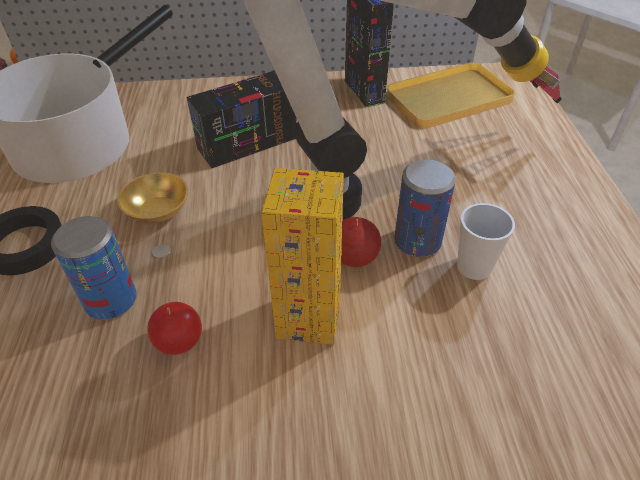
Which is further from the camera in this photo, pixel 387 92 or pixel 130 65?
pixel 130 65

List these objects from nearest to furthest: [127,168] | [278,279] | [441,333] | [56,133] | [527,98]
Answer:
[278,279] → [441,333] → [56,133] → [127,168] → [527,98]

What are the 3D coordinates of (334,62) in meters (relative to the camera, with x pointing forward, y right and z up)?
(1.445, 0.038, 0.463)

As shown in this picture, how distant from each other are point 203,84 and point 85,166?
1.016ft

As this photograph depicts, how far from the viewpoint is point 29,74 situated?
92.5 centimetres

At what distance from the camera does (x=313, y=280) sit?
57.9 cm

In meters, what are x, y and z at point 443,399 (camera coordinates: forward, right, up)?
(0.611, 0.136, -0.176)

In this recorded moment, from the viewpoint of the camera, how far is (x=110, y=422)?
1.956 ft

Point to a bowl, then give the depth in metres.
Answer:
(153, 197), 0.840 metres

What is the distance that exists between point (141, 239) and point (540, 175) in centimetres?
61.6

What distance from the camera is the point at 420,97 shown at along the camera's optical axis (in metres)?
1.03

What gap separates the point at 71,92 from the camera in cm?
97.2

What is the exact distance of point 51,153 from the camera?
83.2 cm

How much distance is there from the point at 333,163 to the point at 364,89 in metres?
0.32

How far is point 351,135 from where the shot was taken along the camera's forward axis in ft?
2.33

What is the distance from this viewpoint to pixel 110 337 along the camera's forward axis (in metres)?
0.67

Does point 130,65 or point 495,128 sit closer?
point 495,128

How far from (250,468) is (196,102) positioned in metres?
0.54
